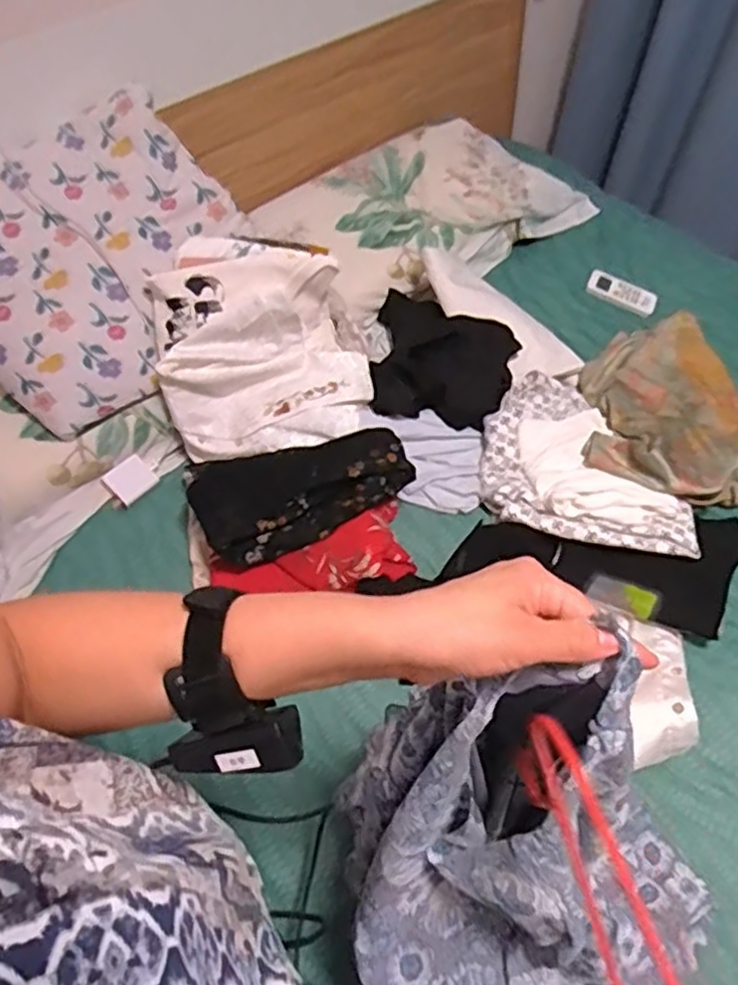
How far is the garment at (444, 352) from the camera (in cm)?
116.5
